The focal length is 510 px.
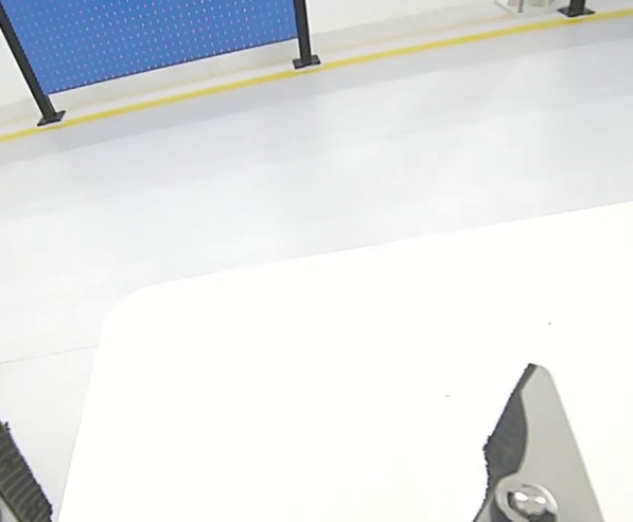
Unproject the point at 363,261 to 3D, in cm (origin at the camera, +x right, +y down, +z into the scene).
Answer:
(4.3, 0.1, 48.8)

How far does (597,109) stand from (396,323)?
2135 millimetres

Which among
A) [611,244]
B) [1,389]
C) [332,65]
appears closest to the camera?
[611,244]

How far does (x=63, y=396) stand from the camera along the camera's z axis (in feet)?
4.403

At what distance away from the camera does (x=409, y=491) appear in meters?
0.307

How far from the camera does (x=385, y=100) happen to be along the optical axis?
247.4cm

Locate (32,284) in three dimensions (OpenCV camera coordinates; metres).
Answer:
(-1.019, 0.073, 1.740)

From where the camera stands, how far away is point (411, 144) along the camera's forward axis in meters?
2.142

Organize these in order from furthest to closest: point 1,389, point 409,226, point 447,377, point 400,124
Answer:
point 400,124 > point 409,226 > point 1,389 > point 447,377

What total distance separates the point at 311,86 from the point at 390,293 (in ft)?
7.898

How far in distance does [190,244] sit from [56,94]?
1630 millimetres

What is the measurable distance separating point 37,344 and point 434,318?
1.478m

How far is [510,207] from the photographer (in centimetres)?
175.9

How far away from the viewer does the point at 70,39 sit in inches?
101.56

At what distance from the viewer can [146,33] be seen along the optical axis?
263.9cm

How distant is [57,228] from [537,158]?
72.46 inches

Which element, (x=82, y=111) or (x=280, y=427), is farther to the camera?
(x=82, y=111)

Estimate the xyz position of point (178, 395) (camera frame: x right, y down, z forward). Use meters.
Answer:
(-0.108, 0.105, 0.383)

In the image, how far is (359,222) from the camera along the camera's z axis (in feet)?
5.890

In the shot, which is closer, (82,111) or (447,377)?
(447,377)

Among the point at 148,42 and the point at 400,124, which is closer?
the point at 400,124

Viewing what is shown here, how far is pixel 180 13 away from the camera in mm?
2614

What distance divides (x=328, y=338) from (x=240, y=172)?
1817 mm
